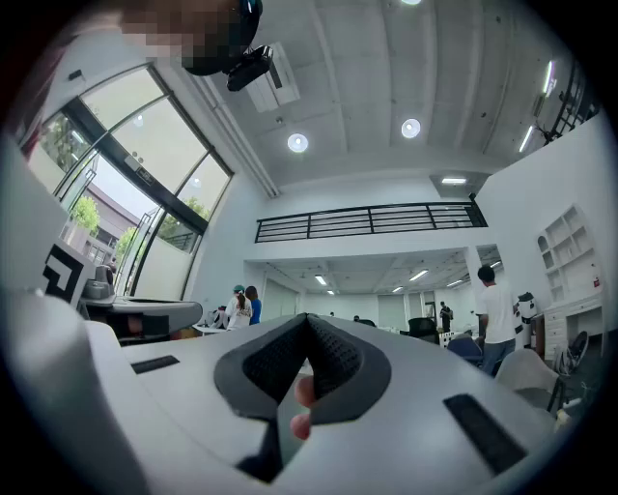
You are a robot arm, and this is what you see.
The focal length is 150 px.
Depth of the spot at pixel <268, 141> from the viewer? Give it in m.
Answer: Measured from the camera, the spot at pixel <268, 141> is 3.98 metres away.
is the spot at pixel <230, 156> further away than 1 metre from cam
(Y/N)
Answer: Y
Camera distance of the spot at pixel <327, 226>? Give it in m.
Answer: From where the picture was taken, the spot at pixel <327, 226> is about 3.45 metres away.
When you look at this picture and think about how far things are from the camera, which would you say is nearer, the spot at pixel <219, 285> or the spot at pixel <356, 133>?
Answer: When the spot at pixel <219, 285> and the spot at pixel <356, 133> are compared by distance to the camera, the closer is the spot at pixel <219, 285>.
